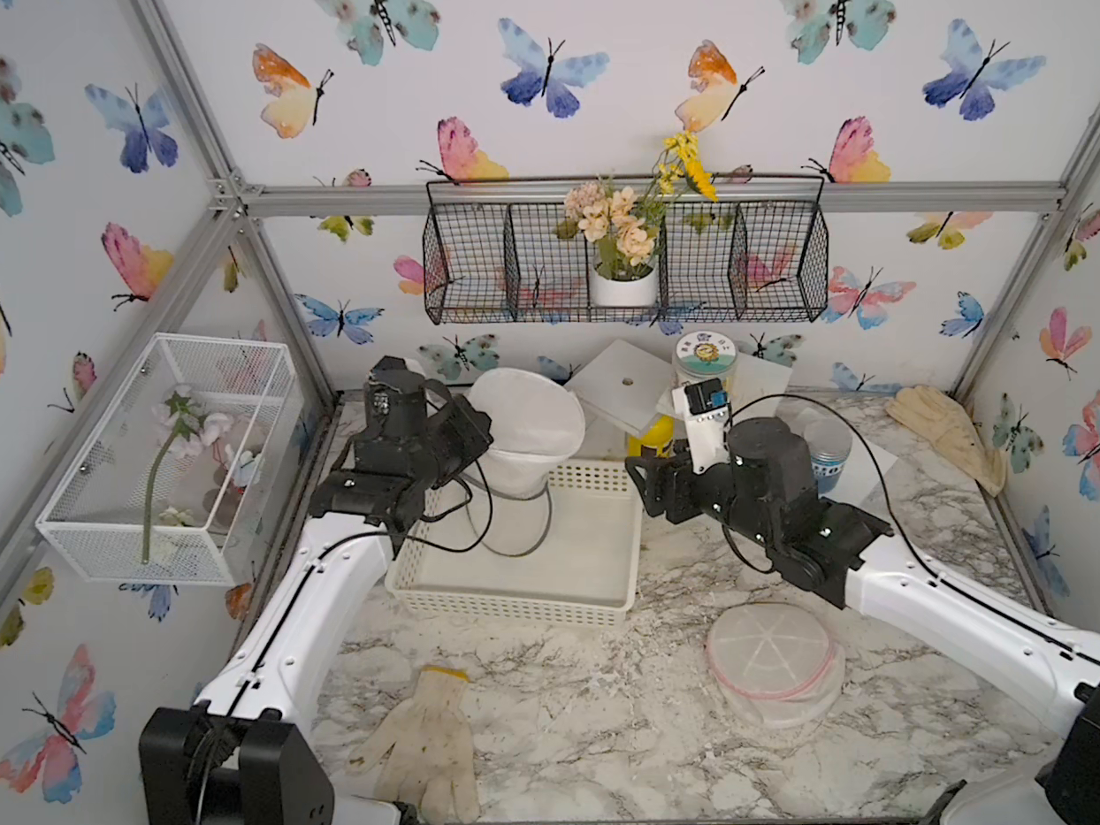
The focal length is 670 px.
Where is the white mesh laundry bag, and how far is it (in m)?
(782, 666), 0.847 m
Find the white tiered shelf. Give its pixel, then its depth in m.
(591, 386), 1.055 m
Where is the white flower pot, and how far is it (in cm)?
(640, 291), 92.9 cm
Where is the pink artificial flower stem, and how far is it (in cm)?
(179, 421), 76.0 cm
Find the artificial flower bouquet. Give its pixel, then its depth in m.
(621, 225), 0.825 m
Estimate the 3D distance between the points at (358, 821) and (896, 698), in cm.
67.2
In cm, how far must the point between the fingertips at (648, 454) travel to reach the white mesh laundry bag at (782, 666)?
32.6
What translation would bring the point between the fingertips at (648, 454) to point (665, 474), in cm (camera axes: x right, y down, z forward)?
1.3, 2.1, -8.9
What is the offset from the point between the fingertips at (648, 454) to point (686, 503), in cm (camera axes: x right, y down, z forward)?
3.5, 5.2, -8.2
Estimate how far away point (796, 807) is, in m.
0.804
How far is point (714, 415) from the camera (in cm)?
66.5
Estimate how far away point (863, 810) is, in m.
0.801
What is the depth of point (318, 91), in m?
0.865
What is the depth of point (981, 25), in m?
0.815
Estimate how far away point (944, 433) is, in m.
1.171
